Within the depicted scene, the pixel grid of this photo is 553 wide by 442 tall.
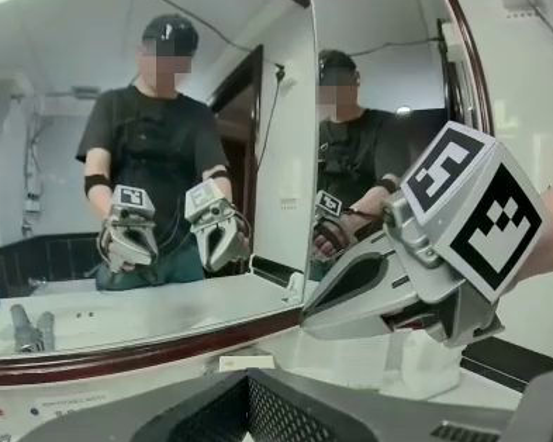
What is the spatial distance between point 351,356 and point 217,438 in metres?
0.319

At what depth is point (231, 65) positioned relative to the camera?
3.690 ft

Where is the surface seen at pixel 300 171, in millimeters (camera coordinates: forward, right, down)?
(768, 86, -178)

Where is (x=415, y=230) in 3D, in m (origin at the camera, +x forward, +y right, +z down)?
(0.136, 0.095, 0.003)

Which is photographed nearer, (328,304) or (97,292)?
(328,304)

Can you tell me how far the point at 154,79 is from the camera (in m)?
0.654

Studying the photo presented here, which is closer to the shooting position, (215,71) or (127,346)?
(127,346)

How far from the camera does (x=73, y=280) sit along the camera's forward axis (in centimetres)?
152.6

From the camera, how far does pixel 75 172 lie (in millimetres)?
1525

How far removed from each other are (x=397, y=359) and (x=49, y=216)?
261.3cm

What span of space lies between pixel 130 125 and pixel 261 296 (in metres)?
0.770

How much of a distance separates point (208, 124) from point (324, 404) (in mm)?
934

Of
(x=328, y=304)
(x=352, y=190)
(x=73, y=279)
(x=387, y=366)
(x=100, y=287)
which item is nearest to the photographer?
(x=328, y=304)

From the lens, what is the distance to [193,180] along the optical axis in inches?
31.63

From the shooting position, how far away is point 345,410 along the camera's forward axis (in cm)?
5.8

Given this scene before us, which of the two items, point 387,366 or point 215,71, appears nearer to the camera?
point 387,366

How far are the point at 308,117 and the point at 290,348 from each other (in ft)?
2.357

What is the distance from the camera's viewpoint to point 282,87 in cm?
82.7

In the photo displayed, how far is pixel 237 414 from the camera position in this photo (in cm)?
7.3

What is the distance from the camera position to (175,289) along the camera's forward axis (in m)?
0.716

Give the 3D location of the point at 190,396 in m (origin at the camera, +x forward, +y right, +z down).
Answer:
(0.061, -0.032, 0.068)

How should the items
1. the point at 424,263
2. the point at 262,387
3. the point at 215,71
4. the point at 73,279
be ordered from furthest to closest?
the point at 73,279, the point at 215,71, the point at 424,263, the point at 262,387

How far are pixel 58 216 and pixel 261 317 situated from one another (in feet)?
7.713
